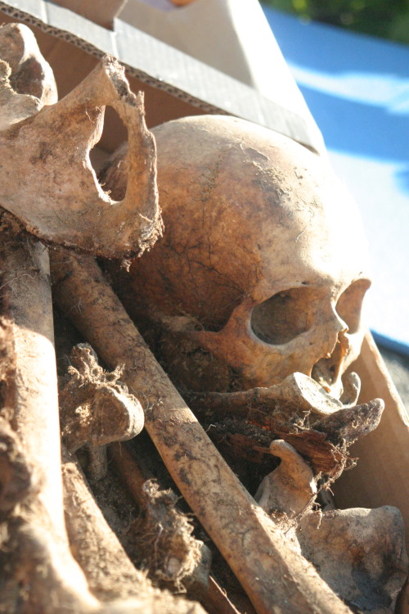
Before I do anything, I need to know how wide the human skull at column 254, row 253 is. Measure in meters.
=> The human skull at column 254, row 253 measures 0.129 m across.
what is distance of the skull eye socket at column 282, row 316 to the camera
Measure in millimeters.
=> The depth of the skull eye socket at column 282, row 316 is 589 mm.
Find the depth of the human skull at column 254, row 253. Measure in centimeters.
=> In this image, the depth of the human skull at column 254, row 253 is roughly 55.8 cm.
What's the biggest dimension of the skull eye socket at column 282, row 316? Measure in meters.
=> The longest measurement of the skull eye socket at column 282, row 316 is around 0.040 m.
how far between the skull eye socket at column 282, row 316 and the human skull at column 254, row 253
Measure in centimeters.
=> A straight line from the skull eye socket at column 282, row 316 to the human skull at column 254, row 253 would be 4.9 cm long.
